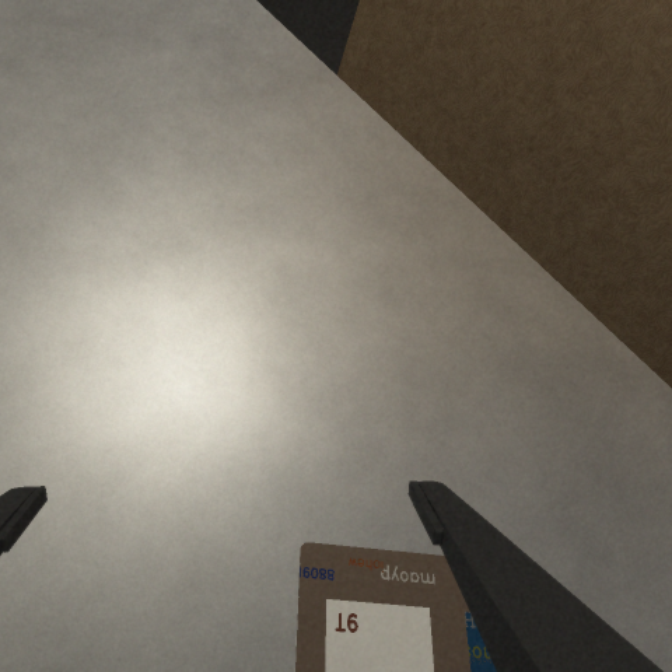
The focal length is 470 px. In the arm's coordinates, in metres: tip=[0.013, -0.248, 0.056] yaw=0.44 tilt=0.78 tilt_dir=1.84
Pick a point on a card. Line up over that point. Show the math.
Card: pixel (382, 613)
Where the gripper would land, going straight down: (207, 535)
Offset right in the image: about 0.075 m
Offset up in the image: about -0.031 m
Image right, in the arm's axes = (cos(yaw), sin(yaw)) = (cos(0.44), sin(0.44)) = (0.905, 0.426)
Image up, in the arm's axes = (-sin(yaw), cos(yaw)) = (-0.426, 0.905)
Move = offset right * image right + offset up * image up = 0.075 * (0.905, 0.426) + (-0.031) * (-0.426, 0.905) = (0.081, 0.004) m
Goal = tip + move = (0.013, -0.248) + (0.081, 0.004) = (0.094, -0.244) m
Distance to move = sqrt(0.081^2 + 0.004^2) = 0.081 m
Lined up to begin with (within 0.02 m)? 0.081 >= 0.02, so no
